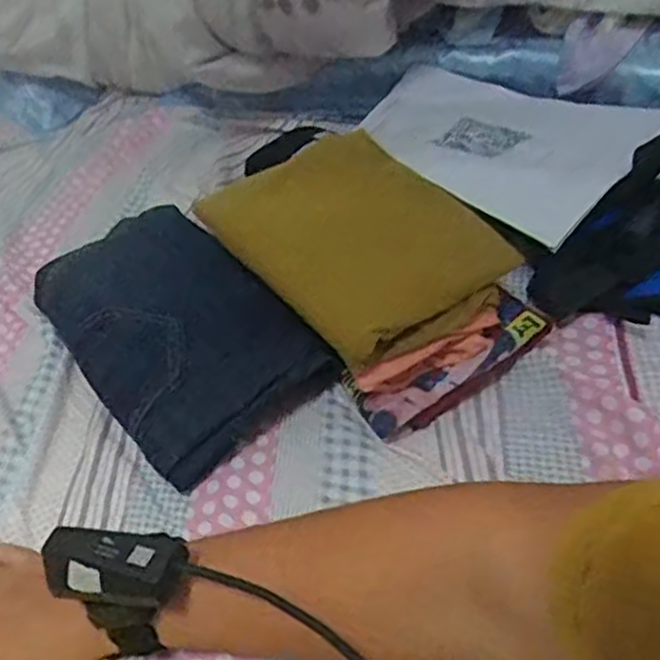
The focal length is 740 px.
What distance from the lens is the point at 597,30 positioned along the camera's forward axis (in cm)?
62.8

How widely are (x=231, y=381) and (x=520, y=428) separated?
20.3 centimetres

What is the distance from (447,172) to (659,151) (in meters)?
0.180

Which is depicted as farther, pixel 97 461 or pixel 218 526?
pixel 97 461

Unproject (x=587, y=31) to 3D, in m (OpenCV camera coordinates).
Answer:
(0.216, -0.251, 0.630)

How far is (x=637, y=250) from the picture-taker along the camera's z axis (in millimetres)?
574

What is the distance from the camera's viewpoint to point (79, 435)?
55.5 centimetres

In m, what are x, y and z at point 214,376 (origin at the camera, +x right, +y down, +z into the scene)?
(-0.083, 0.033, 0.530)

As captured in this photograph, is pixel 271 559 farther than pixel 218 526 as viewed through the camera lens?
No

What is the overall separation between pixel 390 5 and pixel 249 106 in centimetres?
22.9

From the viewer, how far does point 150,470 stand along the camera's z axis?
1.712 feet

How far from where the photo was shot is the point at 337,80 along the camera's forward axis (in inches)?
30.51

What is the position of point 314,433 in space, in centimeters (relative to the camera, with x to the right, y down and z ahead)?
(-1.1, 7.4, 53.2)

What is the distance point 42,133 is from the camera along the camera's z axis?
2.920 feet

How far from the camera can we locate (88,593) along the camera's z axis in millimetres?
371

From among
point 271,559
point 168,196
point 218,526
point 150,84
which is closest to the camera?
point 271,559

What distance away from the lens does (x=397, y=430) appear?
512 millimetres

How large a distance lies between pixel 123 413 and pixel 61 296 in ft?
0.498

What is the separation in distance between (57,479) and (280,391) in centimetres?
17.2

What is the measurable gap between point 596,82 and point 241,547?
51.2cm

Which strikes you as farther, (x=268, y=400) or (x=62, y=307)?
(x=62, y=307)

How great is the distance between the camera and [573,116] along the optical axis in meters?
0.650

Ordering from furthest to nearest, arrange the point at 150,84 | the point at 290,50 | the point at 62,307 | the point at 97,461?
the point at 150,84
the point at 290,50
the point at 62,307
the point at 97,461
